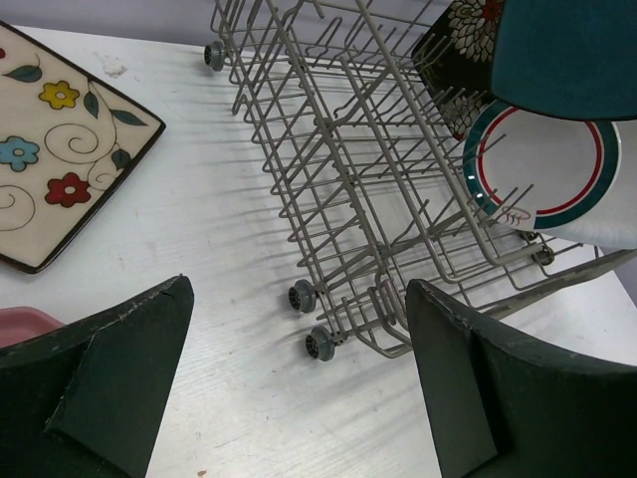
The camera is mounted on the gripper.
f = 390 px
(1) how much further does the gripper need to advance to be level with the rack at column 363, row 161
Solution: 36.5 cm
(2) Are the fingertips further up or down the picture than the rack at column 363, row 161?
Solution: down
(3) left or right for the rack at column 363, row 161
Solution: right
